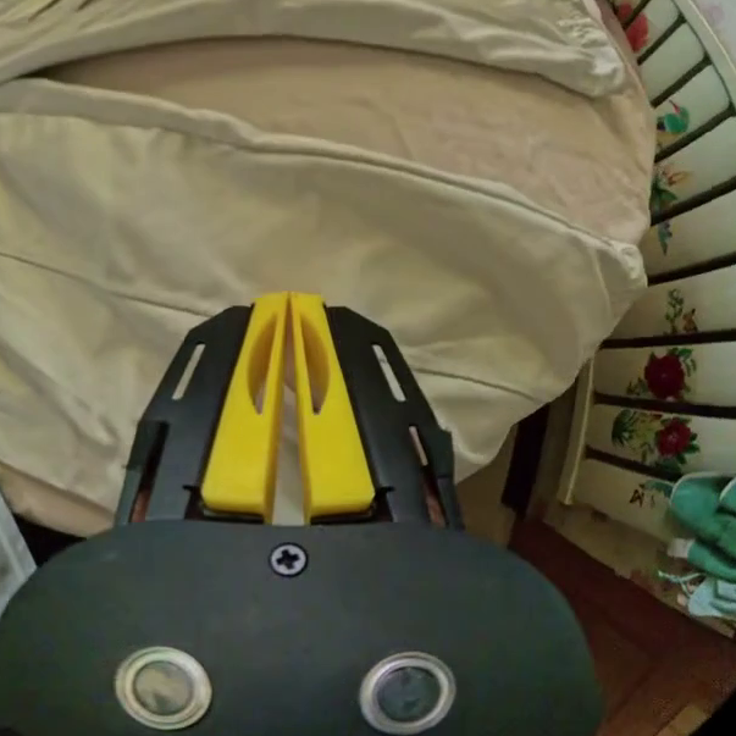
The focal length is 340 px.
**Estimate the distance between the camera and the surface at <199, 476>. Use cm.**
~6.2 cm

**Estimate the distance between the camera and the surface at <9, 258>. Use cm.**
~14.2 cm

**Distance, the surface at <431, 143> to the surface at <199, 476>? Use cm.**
~23.6 cm

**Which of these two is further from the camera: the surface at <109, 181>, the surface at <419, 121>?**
the surface at <419, 121>

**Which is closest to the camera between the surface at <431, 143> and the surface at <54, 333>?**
the surface at <54, 333>

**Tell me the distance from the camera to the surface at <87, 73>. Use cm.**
~14.0 cm

